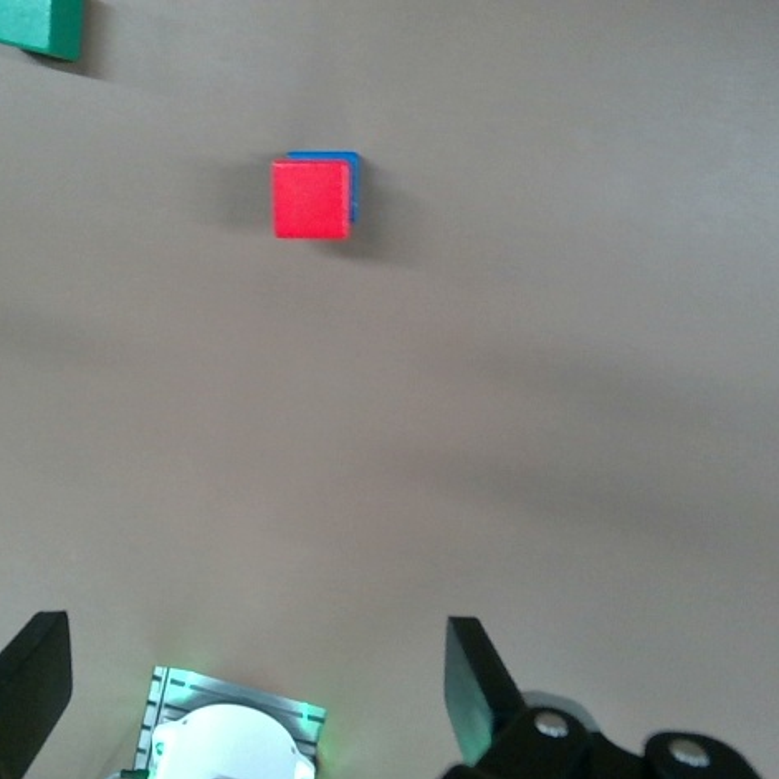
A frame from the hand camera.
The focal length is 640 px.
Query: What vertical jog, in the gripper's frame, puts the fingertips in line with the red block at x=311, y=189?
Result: up 16.7 cm
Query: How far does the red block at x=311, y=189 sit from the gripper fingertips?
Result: about 32.4 cm
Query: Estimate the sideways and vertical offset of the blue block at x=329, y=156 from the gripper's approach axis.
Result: right 3.0 cm and up 19.8 cm
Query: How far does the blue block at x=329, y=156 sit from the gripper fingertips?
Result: about 37.5 cm
